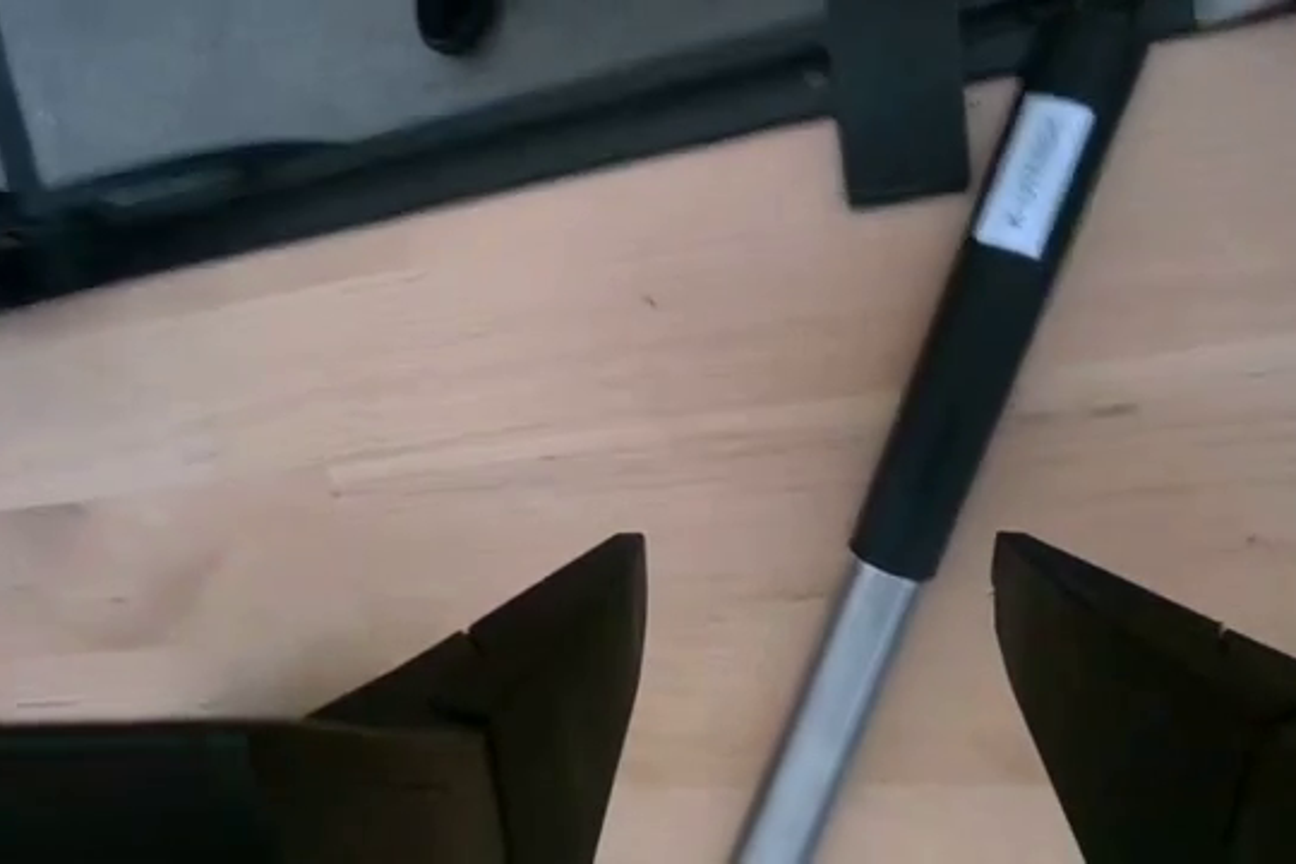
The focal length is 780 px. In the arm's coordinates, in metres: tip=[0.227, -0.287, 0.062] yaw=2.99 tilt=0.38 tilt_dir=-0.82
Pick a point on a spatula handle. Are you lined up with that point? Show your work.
Spatula handle: at (951, 409)
Spot straight below the gripper: (881, 502)
Gap right in the image ≈ 0.013 m
Gap up in the image ≈ 0.019 m
Image right, in the arm's axes = (cos(yaw), sin(yaw)) = (cos(2.99), sin(2.99)) = (-0.989, 0.151)
Image up, in the arm's axes = (-sin(yaw), cos(yaw)) = (-0.151, -0.989)
Move = gap right × image right + gap up × image up = 0.013 × (-0.989, 0.151) + 0.019 × (-0.151, -0.989) = (-0.016, -0.017) m
Goal = tip + move = (0.227, -0.287) + (-0.016, -0.017) = (0.211, -0.304) m
Length of the move = √((-0.016)² + (-0.017)²) = 0.023 m
Lined up (within 0.02 m)? 0.023 ≥ 0.02, so no
